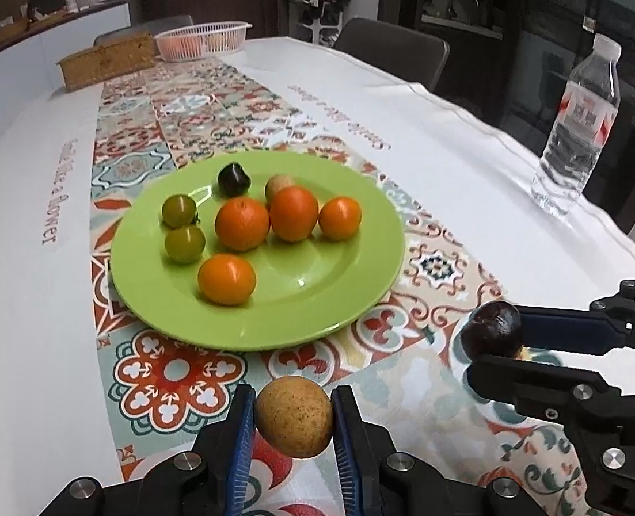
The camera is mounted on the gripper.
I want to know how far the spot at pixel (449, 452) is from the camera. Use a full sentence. The z-distance from the camera to the spot at pixel (449, 452) is 16.2 cm.
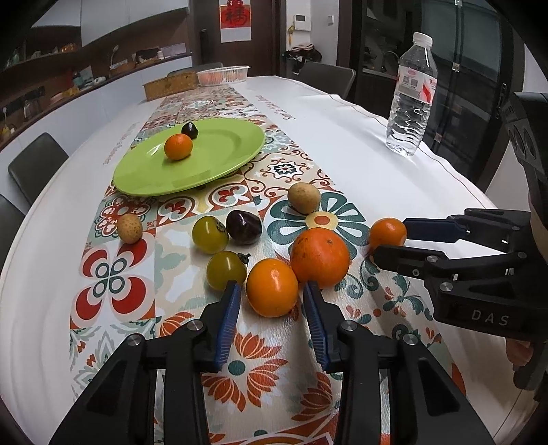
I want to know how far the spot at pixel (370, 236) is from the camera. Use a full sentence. The z-distance from the camera to the spot at pixel (370, 236) is 15.3 cm.
